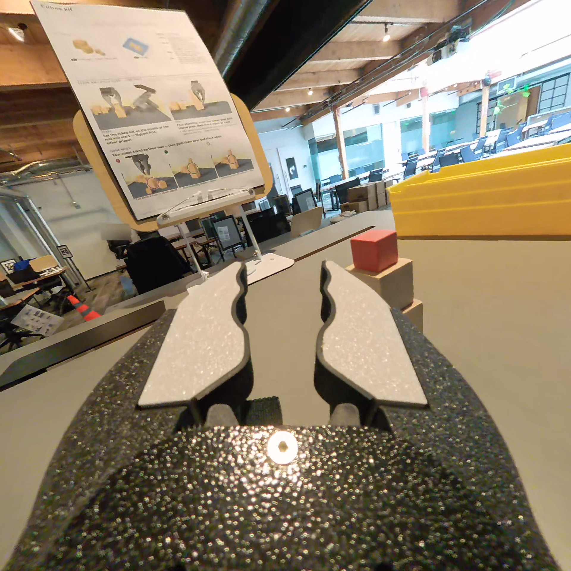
From the camera, how far is the yellow bin at (482, 200)? [mm] Number only.

387

From the camera, how far is the plain wooden cube at (390, 285)? [mm] Number only.

185

From the camera, how far is the spot at pixel (180, 132)? [mm] Number only.

486

From the camera, how far is the red cube at (374, 251)? [mm] Number only.

179

From the camera, how far is the spot at pixel (151, 349)? [mm] Number only.

76

From the camera, how far is the stand at (166, 123)? [mm] Number only.

476

what is distance of the spot at pixel (535, 161) to the camera
[mm] Number only.

459

How far is the plain wooden cube at (390, 285) from the yellow bin at (482, 200)? [mm] Number only.

340

